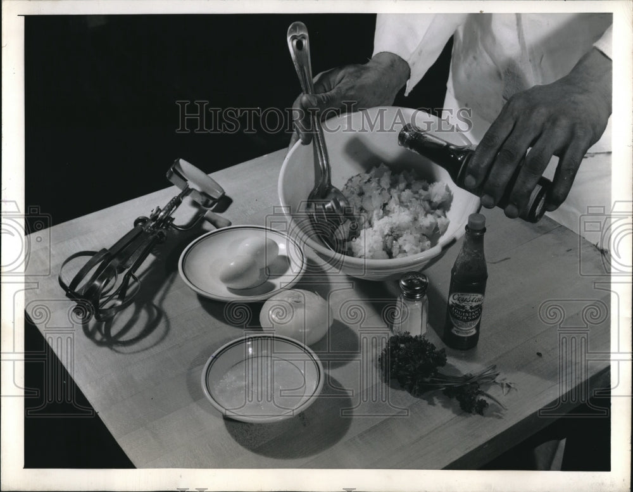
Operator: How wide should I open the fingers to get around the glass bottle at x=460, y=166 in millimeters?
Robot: Probably around 51 mm.
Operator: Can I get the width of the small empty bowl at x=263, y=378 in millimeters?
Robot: Somewhere near 132 mm.
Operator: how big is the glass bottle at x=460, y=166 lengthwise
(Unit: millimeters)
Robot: Maybe 195 mm.
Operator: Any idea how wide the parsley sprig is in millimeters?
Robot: 57 mm
